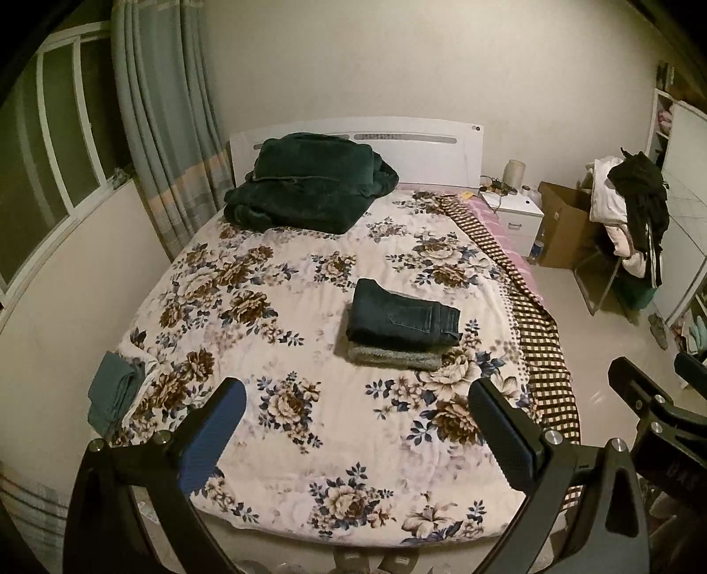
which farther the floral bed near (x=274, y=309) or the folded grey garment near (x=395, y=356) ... floral bed
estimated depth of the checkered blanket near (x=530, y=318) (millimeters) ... 841
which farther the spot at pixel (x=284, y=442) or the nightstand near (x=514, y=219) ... nightstand near (x=514, y=219)
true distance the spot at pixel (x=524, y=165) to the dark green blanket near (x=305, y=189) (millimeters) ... 1630
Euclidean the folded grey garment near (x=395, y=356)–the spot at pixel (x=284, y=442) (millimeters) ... 382
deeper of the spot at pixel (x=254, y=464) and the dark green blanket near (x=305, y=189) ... dark green blanket near (x=305, y=189)
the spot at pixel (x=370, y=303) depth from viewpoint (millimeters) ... 788
